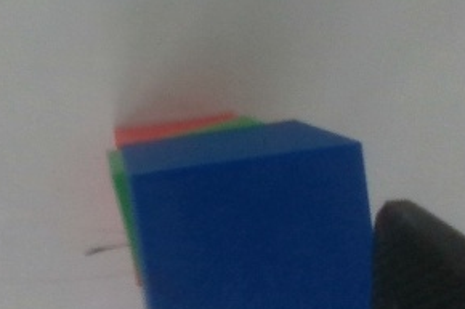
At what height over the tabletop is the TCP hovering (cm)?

16.3

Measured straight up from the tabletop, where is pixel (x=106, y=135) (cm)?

0.0

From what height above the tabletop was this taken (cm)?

28.0

